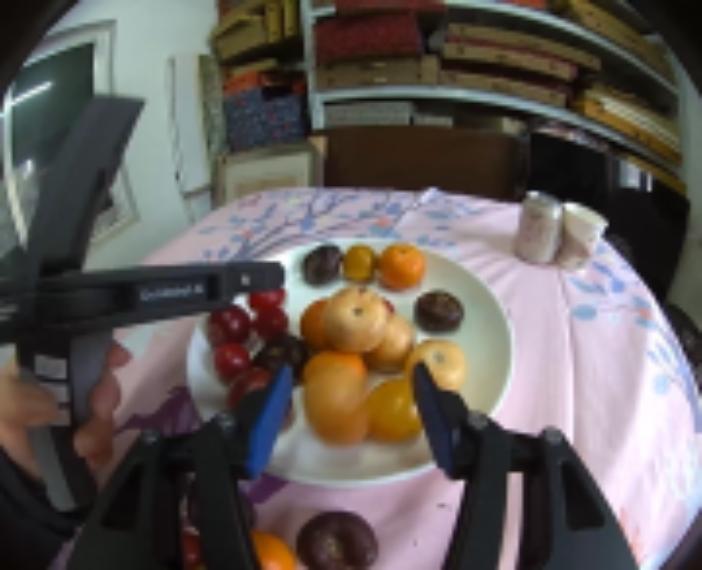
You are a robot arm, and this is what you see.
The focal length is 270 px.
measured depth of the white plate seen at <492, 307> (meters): 0.204
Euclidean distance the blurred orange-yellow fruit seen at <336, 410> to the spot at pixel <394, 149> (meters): 1.111
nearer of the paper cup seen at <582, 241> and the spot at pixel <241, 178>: paper cup seen at <582, 241>
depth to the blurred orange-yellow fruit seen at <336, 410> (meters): 0.132
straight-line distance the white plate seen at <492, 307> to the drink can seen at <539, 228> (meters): 0.180
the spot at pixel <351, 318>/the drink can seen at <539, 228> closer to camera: spot at pixel <351, 318>
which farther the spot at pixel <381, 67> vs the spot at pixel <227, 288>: spot at pixel <381, 67>
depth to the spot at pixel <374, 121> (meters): 0.998
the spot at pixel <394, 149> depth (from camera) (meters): 0.992
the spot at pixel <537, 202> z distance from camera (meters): 0.275
